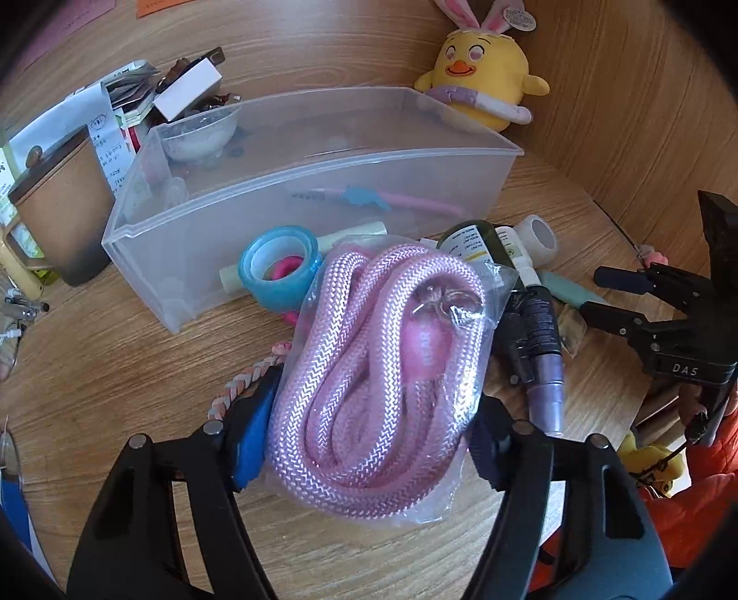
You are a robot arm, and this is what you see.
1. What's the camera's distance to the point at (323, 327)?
Somewhere near 10.1cm.
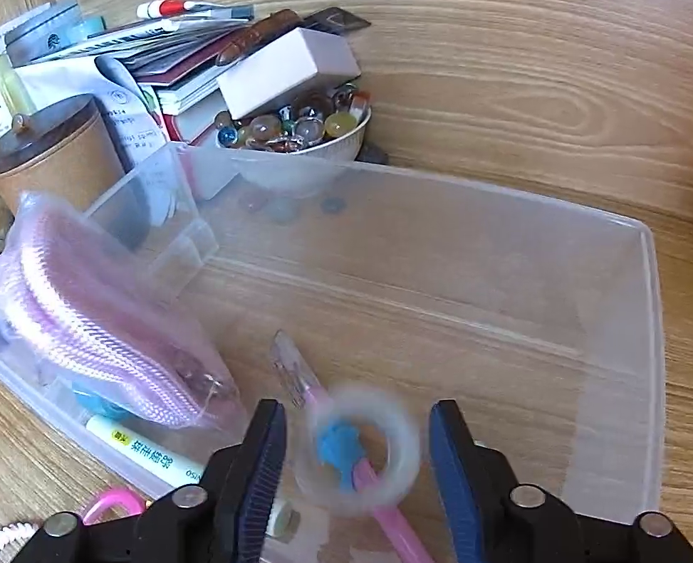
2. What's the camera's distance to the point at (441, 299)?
Somewhere near 23.0cm.
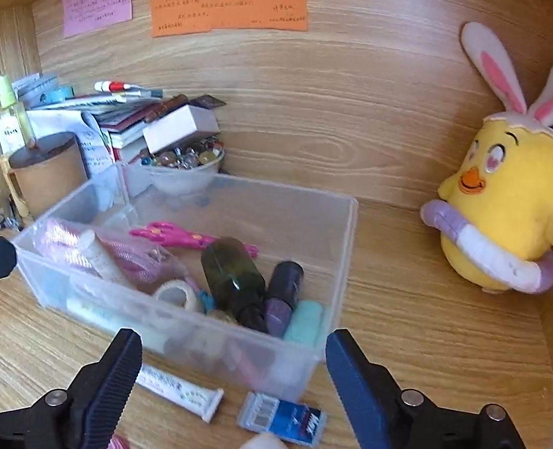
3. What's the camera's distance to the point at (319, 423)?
Somewhere near 16.9cm.
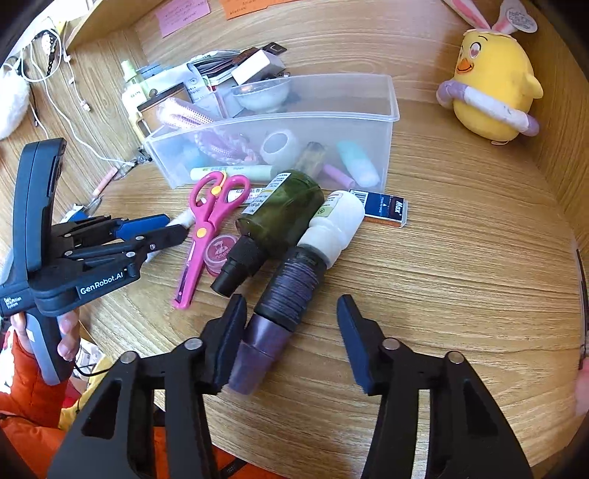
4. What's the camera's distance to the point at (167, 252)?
Somewhere near 19.1cm.
